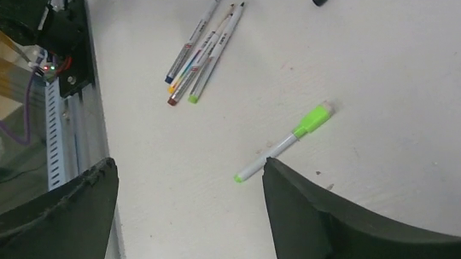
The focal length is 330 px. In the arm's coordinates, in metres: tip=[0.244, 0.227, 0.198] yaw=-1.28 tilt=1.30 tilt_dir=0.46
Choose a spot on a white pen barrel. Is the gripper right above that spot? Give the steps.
White pen barrel: at (290, 140)
Spot straight below the gripper: (296, 210)
Gap right in the picture ~ 0.003 m
Gap up in the picture ~ 0.064 m
Picture right, in the arm's axes = (cos(yaw), sin(yaw)) = (cos(-1.28), sin(-1.28)) = (0.287, -0.958)
Picture up, in the arm's axes = (-sin(yaw), cos(yaw)) = (0.958, 0.287)
Move = gap right * picture right + gap up * picture up = 0.003 * (0.287, -0.958) + 0.064 * (0.958, 0.287) = (0.062, 0.015) m
Target = tip + move = (0.244, 0.227) + (0.062, 0.015) = (0.306, 0.242) m
Distance to move = sqrt(0.062**2 + 0.015**2) = 0.064 m
Lined up (within 0.02 m)? 0.064 >= 0.02, so no
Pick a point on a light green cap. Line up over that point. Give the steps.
Light green cap: at (323, 112)
Spot straight below the gripper: (296, 210)
Gap right in the picture ~ 0.036 m
Gap up in the picture ~ 0.082 m
Picture right, in the arm's axes = (cos(yaw), sin(yaw)) = (cos(-1.28), sin(-1.28)) = (0.287, -0.958)
Picture up, in the arm's axes = (-sin(yaw), cos(yaw)) = (0.958, 0.287)
Move = gap right * picture right + gap up * picture up = 0.036 * (0.287, -0.958) + 0.082 * (0.958, 0.287) = (0.089, -0.011) m
Target = tip + move = (0.244, 0.227) + (0.089, -0.011) = (0.333, 0.216) m
Distance to move = sqrt(0.089**2 + (-0.011)**2) = 0.090 m
Lined up before moving (within 0.02 m)? 0.090 >= 0.02, so no
